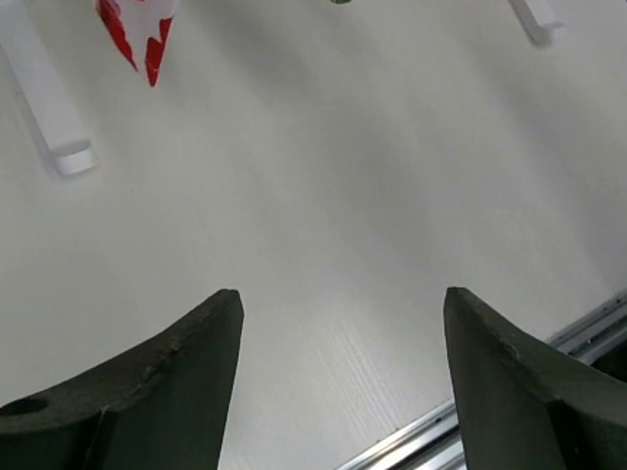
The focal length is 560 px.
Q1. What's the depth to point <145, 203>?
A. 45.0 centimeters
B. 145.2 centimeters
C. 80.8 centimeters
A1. A. 45.0 centimeters

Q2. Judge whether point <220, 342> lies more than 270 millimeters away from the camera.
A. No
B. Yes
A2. A. No

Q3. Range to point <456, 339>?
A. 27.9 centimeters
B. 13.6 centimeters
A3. B. 13.6 centimeters

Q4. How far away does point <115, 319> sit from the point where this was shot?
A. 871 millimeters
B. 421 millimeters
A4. B. 421 millimeters

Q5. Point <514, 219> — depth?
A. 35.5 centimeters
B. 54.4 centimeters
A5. B. 54.4 centimeters

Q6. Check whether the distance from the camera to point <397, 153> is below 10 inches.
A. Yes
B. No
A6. B. No

